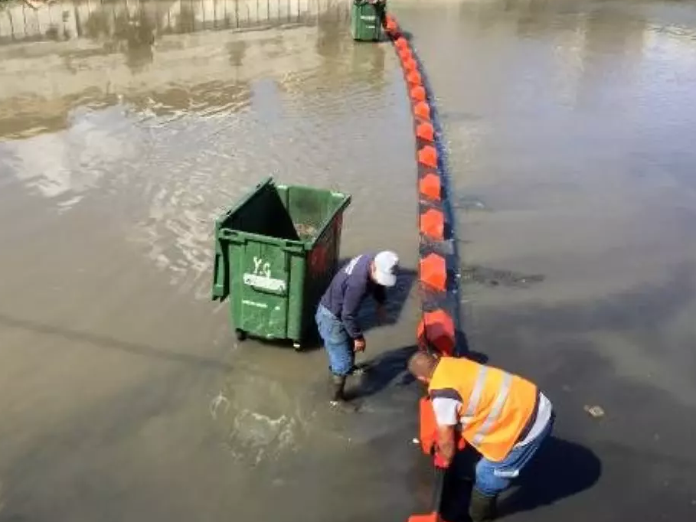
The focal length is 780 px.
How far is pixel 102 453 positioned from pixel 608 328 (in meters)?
4.35

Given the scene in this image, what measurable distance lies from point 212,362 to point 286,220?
5.28ft

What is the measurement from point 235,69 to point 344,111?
3.37 metres

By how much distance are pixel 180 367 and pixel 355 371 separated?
1.40m

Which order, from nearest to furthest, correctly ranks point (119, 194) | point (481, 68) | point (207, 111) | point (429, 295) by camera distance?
1. point (429, 295)
2. point (119, 194)
3. point (207, 111)
4. point (481, 68)

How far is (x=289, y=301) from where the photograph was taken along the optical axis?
6.09 meters

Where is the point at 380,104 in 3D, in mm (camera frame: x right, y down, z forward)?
(539, -2574, 12831)

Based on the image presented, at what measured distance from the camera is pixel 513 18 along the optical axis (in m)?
20.5

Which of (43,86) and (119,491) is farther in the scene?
(43,86)

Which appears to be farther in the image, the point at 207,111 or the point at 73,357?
the point at 207,111

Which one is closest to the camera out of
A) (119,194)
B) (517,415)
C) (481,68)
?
(517,415)

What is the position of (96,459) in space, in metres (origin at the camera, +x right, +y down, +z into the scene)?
(-1.68, 1.33, 5.19)

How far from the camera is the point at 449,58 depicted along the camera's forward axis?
1599 cm

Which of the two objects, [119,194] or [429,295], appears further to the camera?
[119,194]

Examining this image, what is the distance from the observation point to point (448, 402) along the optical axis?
4.41 m

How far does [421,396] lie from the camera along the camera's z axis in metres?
6.02

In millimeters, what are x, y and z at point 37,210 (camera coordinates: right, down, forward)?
(-3465, -559, 8553)

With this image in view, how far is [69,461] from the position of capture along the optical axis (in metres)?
5.15

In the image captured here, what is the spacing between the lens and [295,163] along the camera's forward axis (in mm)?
10164

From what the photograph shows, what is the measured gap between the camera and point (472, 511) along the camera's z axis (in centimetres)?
496

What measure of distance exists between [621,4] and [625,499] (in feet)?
69.4

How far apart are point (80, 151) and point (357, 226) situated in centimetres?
422

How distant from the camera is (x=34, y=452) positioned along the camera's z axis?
17.0ft
